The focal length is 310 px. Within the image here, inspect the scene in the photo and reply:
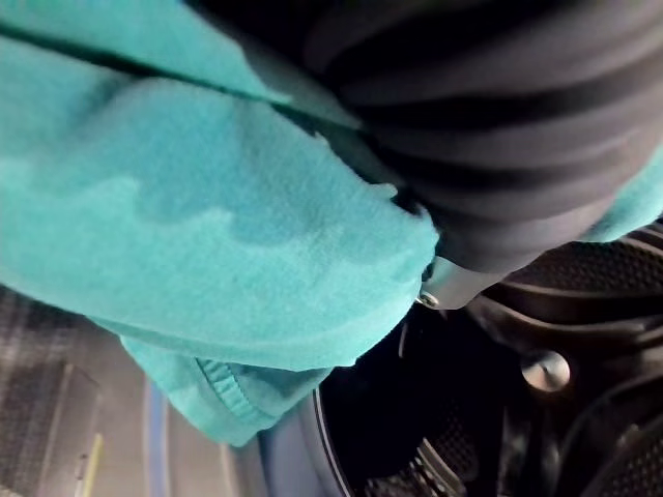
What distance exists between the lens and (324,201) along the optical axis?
65 mm

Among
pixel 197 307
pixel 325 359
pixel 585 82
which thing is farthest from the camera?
pixel 325 359

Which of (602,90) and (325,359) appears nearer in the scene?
(602,90)

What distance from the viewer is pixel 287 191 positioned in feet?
0.206

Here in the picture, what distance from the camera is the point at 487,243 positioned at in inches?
3.04

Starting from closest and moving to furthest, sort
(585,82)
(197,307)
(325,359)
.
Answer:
(585,82) → (197,307) → (325,359)

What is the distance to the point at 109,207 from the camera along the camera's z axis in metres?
0.057

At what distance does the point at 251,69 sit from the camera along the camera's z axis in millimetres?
60

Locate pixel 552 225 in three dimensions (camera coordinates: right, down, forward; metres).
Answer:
(0.047, -0.008, 0.070)

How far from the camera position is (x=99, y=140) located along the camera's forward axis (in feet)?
0.175

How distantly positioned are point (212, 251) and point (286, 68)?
3.9 centimetres

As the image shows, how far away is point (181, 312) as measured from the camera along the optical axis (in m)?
0.070

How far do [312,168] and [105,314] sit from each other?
0.182 ft

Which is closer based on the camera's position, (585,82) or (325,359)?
(585,82)

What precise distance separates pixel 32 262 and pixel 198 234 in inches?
1.25

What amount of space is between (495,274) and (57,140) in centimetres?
10.2

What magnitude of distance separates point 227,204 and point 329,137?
0.026 metres

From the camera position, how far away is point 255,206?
62 mm

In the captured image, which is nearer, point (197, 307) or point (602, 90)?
point (602, 90)

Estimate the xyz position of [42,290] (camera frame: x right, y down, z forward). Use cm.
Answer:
(-6.2, 0.6, 6.6)

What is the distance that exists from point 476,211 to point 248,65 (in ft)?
0.179

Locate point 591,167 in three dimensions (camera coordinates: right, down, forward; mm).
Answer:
(46, -17, 59)

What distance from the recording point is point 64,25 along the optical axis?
48mm
